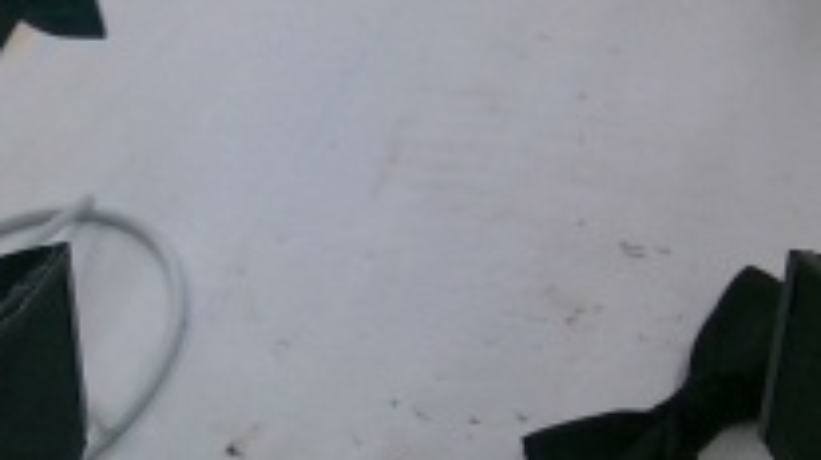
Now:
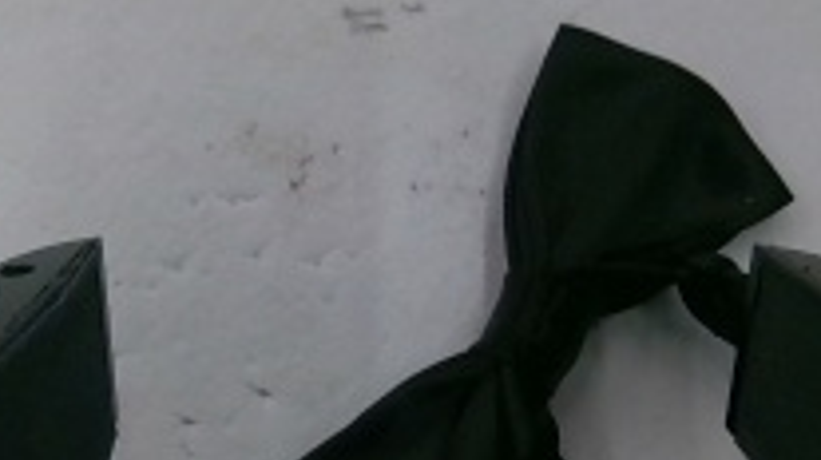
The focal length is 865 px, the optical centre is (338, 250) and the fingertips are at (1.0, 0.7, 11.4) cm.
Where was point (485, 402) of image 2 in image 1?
[653, 434]
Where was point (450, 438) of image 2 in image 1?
[625, 450]
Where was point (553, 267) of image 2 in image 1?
[716, 370]
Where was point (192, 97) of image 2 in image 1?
[522, 266]
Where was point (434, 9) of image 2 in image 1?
[675, 254]
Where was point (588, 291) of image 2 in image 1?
[736, 394]
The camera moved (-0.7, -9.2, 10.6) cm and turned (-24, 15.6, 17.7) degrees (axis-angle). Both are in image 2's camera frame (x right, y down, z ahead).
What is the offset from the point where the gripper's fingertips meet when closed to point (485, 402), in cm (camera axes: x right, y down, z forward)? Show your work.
Match in image 1: (653, 434)
Lens distortion: small
With the camera's turn undone = (653, 434) rotated by (24, -15.6, -17.7) degrees = (392, 4)
Parallax in y = 4 - 402 = -398 px
Pixels from centre = 4 - 250 = -246 px
Depth = (focal length * move down - pixels from centre * move ahead) / parallax = (865 * (-9.2) - (-246) * 10.6) / (-398) = (-7958 - (-2607.6)) / (-398) = -5350.4 / (-398) = 13.4 cm
Right of the camera = (x - centre x) * depth / focal length = (485 - 338) * 13.4 / 865 = 2.3 cm
Down from the camera = (y - centre y) * depth / focal length = (402 - 250) * 13.4 / 865 = 2.4 cm
From the fingertips = (right, down, depth) - fingertips = (2.3, 2.4, 13.4) - (1.0, 0.7, 11.4) = (1.3, 1.7, 2.0) cm
Between the fingers? no
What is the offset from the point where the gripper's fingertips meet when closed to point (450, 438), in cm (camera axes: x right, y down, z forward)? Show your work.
Match in image 1: (625, 450)
Lens distortion: small
With the camera's turn undone = (625, 450) rotated by (24, -15.6, -17.7) degrees = (371, 27)
Parallax in y = 27 - 438 = -411 px
Pixels from centre = 27 - 250 = -223 px
Depth = (focal length * move down - pixels from centre * move ahead) / parallax = (865 * (-9.2) - (-223) * 10.6) / (-411) = (-7958 - (-2363.8)) / (-411) = -5594.2 / (-411) = 13.6 cm
Right of the camera = (x - centre x) * depth / focal length = (450 - 338) * 13.6 / 865 = 1.8 cm
Down from the camera = (y - centre y) * depth / focal length = (438 - 250) * 13.6 / 865 = 3.0 cm
From the fingertips = (right, down, depth) - fingertips = (1.8, 3.0, 13.6) - (1.0, 0.7, 11.4) = (0.8, 2.3, 2.2) cm
Between the fingers? no
